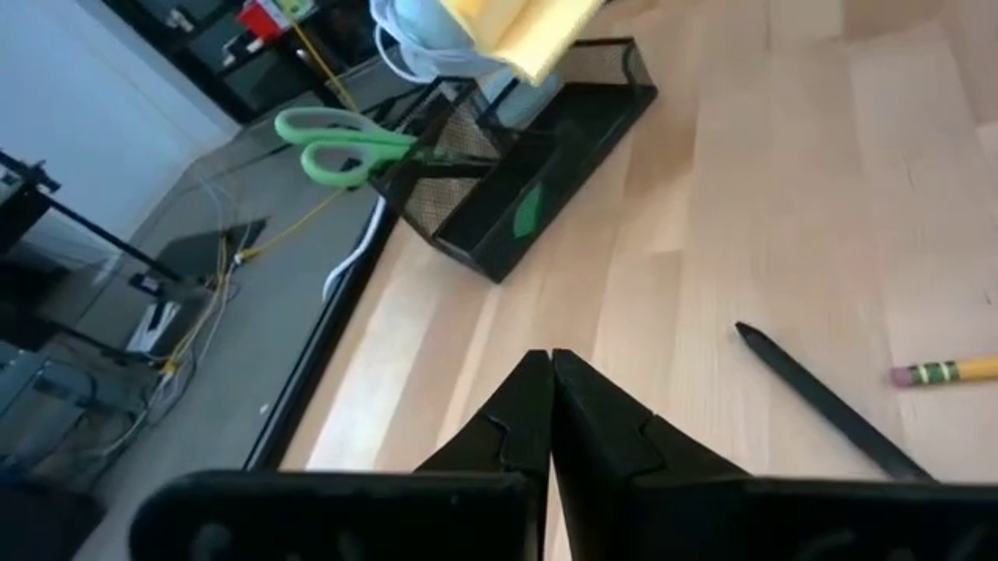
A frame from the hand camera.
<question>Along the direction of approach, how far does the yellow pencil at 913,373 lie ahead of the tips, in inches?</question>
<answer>About 3.2 inches.</answer>
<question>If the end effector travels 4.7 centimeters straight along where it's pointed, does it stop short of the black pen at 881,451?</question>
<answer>Yes.</answer>
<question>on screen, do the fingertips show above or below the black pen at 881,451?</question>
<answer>Above.</answer>
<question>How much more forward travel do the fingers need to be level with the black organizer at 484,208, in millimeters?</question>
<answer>About 312 millimeters.</answer>
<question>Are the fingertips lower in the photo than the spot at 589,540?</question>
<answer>No.</answer>
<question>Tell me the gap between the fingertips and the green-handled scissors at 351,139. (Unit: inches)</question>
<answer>About 11.9 inches.</answer>
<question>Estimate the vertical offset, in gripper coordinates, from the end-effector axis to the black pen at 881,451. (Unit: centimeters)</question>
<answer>Down: 7.0 centimeters.</answer>
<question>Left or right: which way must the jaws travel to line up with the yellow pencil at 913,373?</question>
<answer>Right.</answer>
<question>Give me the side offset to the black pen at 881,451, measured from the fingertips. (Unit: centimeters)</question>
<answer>Right: 13.5 centimeters.</answer>
